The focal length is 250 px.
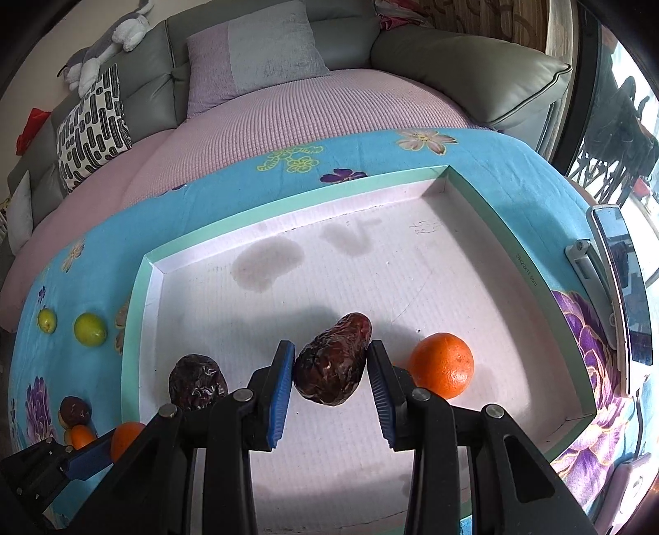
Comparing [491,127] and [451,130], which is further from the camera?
[491,127]

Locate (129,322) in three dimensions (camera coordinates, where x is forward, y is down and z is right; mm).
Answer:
(154, 31, -159)

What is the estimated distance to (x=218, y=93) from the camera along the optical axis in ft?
1.59

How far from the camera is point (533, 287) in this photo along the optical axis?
0.428 ft

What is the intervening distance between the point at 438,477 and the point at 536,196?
0.29m

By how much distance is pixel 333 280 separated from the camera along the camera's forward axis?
0.18 metres

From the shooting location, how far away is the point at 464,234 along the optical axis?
18.4 centimetres

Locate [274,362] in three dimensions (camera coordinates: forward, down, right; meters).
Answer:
(0.101, 0.033, -0.023)

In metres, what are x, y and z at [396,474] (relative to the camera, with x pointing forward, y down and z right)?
(0.108, 0.107, 0.038)

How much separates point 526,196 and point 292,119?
1.180ft

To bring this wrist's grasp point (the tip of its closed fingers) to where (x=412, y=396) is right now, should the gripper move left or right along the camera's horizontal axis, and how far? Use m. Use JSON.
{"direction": "right", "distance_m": 0.028}

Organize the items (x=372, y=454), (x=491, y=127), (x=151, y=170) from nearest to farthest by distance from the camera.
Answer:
(x=372, y=454)
(x=491, y=127)
(x=151, y=170)

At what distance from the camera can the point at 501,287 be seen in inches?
6.04

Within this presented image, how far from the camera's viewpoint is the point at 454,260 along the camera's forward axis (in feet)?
0.57

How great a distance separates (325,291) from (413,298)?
60 millimetres

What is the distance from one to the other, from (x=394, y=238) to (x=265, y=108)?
0.41 m

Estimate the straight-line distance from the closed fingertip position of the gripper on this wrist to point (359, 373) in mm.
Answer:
22

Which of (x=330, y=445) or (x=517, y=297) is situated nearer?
(x=330, y=445)

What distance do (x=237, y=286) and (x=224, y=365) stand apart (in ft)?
0.21

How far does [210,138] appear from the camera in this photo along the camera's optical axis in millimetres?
373

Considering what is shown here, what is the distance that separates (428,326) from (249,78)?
698 millimetres

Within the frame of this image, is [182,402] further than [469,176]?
No

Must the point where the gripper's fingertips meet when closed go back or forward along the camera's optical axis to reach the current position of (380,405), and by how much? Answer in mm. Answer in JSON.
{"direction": "back", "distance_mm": 42}

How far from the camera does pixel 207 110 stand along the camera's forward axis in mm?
505

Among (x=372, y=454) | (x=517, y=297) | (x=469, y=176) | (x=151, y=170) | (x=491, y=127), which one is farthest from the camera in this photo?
(x=151, y=170)

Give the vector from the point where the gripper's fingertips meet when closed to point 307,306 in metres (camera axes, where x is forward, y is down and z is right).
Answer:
(0.042, -0.021, -0.015)

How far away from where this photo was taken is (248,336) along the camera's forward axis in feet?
0.54
